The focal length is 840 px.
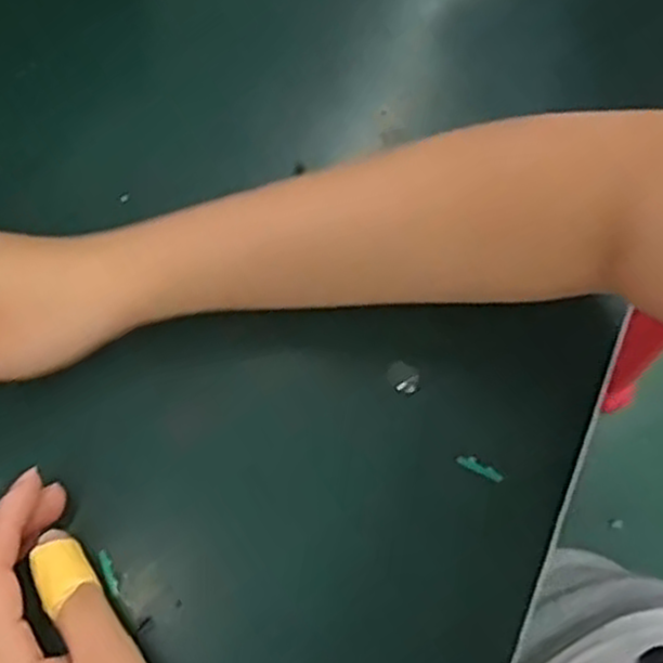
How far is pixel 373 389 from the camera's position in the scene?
38.2cm

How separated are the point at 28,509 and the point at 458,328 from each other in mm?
201

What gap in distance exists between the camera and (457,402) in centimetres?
38.3

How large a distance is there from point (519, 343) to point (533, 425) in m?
0.04

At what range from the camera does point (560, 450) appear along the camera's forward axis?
15.02 inches

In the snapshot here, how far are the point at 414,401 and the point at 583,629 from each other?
201 millimetres

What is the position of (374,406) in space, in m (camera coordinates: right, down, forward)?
(0.018, 0.033, 0.381)

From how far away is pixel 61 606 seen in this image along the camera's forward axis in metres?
0.28

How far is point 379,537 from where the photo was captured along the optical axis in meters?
0.37

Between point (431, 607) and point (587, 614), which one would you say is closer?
point (431, 607)

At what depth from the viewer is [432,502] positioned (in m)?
0.37

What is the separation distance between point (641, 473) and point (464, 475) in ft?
2.71

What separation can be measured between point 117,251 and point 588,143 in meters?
0.19

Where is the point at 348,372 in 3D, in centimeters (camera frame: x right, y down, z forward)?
(0.6, 1.8, 38.2)

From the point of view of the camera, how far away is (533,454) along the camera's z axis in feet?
1.24

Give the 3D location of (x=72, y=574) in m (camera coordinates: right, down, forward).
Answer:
(-0.092, 0.086, 0.291)

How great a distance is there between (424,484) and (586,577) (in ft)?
0.66

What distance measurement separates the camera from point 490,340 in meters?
0.39

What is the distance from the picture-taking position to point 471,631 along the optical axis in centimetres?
36.0
